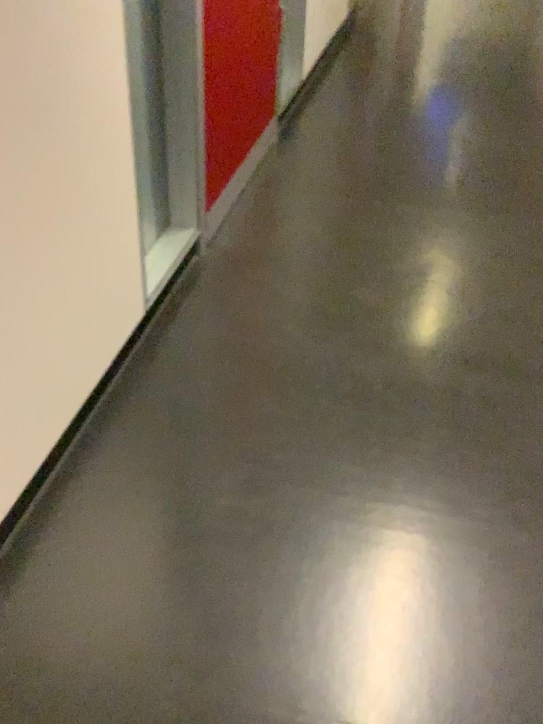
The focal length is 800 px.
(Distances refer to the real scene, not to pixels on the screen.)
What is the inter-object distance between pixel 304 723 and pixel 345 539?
0.39m

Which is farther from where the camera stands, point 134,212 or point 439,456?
point 134,212

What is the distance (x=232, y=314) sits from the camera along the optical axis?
219 centimetres

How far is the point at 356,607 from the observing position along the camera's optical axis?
141 cm

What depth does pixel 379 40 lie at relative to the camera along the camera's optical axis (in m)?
4.49

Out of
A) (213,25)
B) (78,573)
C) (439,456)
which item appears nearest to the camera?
(78,573)

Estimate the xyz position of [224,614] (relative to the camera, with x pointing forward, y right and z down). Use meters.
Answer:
(1.38, -0.08, 0.44)

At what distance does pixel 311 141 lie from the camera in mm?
3271

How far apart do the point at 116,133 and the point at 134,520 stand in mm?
798

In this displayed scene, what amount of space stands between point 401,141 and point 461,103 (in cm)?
61

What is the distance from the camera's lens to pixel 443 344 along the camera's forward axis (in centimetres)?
209

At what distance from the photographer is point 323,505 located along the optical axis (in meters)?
1.61

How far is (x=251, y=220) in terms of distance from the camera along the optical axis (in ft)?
8.80

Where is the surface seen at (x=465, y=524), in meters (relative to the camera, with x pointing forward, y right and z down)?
(1.58, 0.38, 0.32)

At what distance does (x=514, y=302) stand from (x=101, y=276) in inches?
46.5

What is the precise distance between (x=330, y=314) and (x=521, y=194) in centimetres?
111

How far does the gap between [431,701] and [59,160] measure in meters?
1.12

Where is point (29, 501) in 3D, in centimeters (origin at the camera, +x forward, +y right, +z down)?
(154, -47, 27)

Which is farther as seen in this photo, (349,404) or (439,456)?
(349,404)

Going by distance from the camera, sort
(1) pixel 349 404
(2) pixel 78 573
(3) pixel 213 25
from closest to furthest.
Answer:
(2) pixel 78 573
(1) pixel 349 404
(3) pixel 213 25

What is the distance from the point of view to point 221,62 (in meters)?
2.42

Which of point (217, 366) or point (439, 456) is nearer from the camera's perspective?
point (439, 456)

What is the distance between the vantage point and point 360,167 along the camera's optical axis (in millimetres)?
3065
